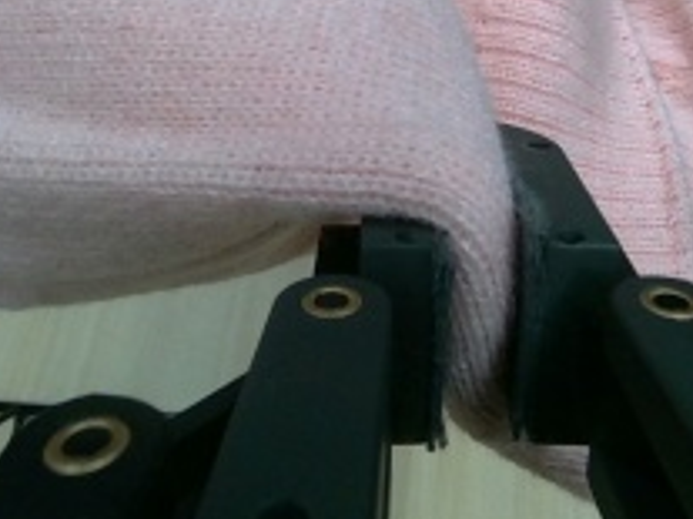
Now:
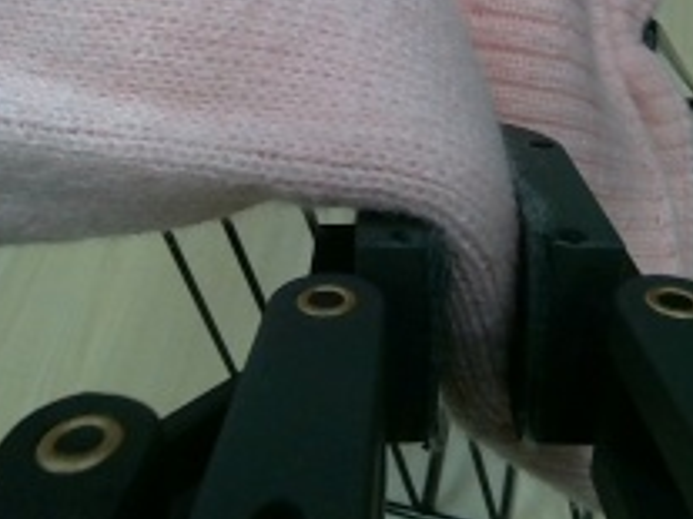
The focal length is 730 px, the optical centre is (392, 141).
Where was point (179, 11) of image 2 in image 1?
moved
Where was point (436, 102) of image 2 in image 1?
moved
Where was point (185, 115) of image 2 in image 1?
moved
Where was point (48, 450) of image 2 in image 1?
on the gripper
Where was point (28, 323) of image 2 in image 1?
out of view
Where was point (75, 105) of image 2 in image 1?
moved
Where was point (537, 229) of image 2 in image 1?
on the gripper
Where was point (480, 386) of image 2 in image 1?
on the gripper
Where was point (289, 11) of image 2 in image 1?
moved
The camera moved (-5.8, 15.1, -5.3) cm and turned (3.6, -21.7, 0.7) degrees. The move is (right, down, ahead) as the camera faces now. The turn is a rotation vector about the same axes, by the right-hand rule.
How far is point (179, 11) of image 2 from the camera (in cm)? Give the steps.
Match in image 1: it moved, so can't triangulate
Depth ≈ 8.1 cm
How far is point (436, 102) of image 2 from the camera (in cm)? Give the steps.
Match in image 1: it moved, so can't triangulate
Depth ≈ 8.5 cm
